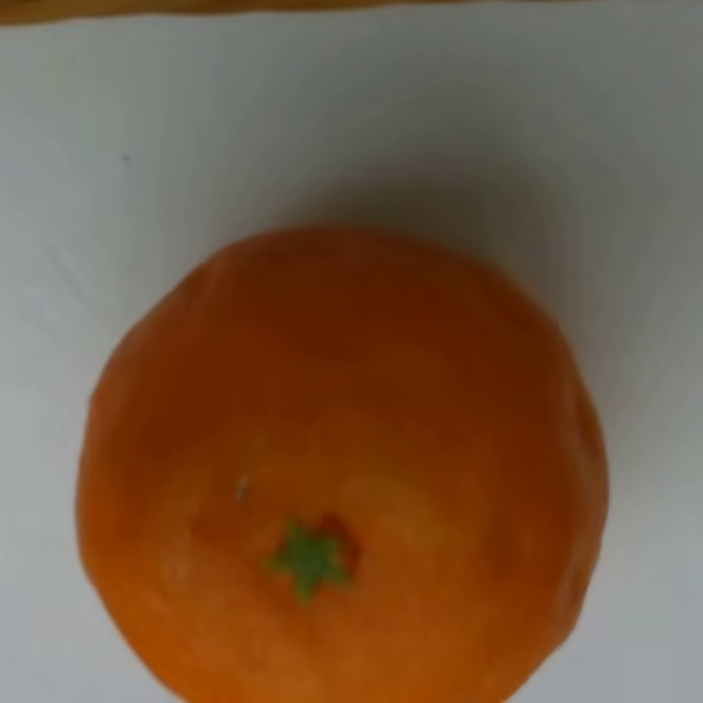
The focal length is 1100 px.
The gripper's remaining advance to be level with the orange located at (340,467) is 1.8 cm.
